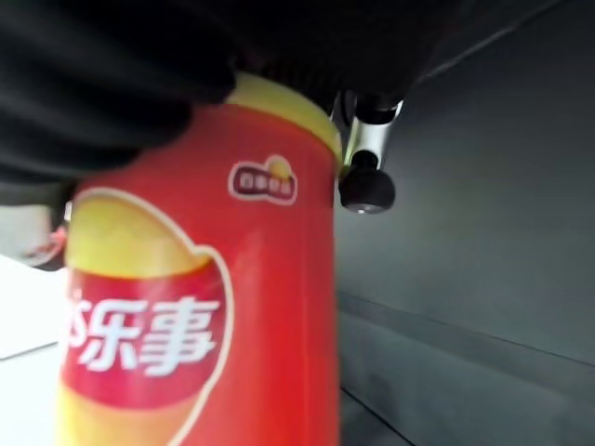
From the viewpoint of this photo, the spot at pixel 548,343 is 24.1 centimeters away.
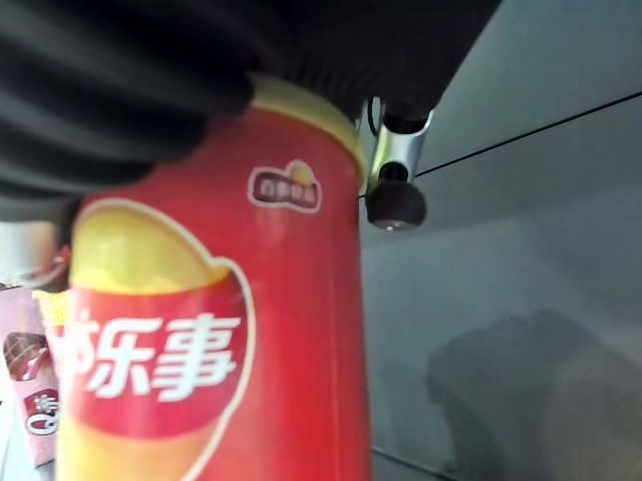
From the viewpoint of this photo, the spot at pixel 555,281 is 14.6 centimeters away.
